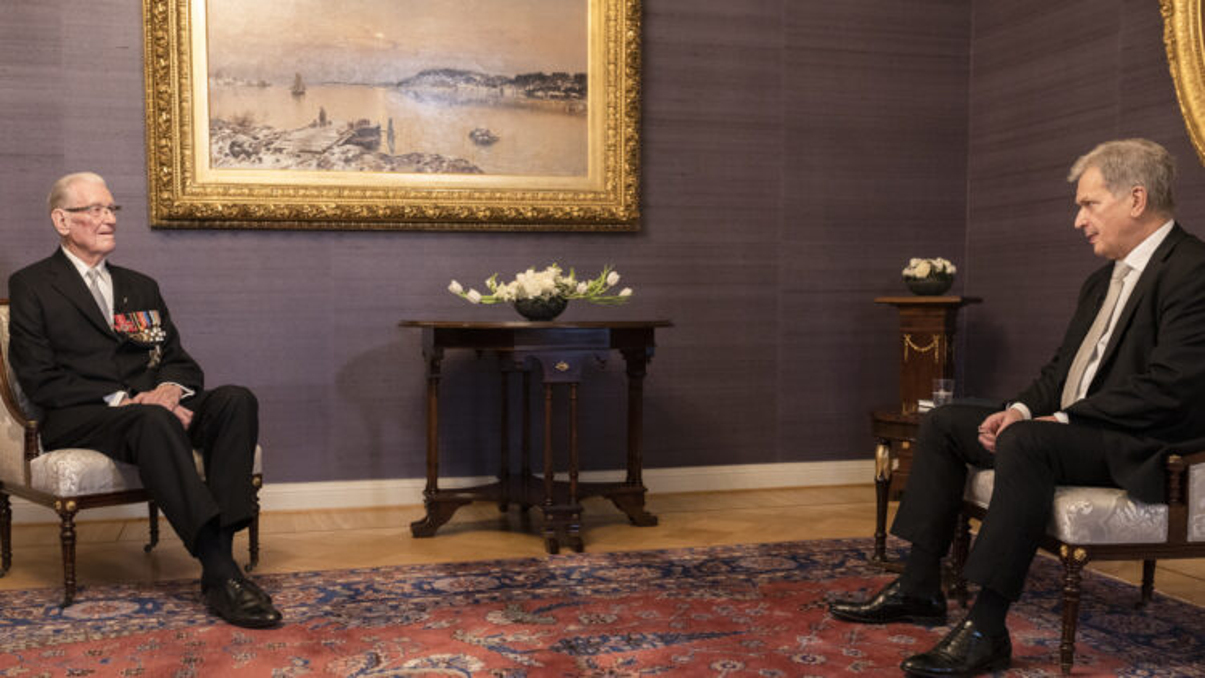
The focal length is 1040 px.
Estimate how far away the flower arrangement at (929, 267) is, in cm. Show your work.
Edge pixels: (902, 269), (957, 269)
Actual size ≈ 25.9 cm
Size in the image = 957 - 902 = 55 px
Distance from the camera = focal length × actual size / size in the image = 1040 × 25.9 / 55 = 489.7 cm
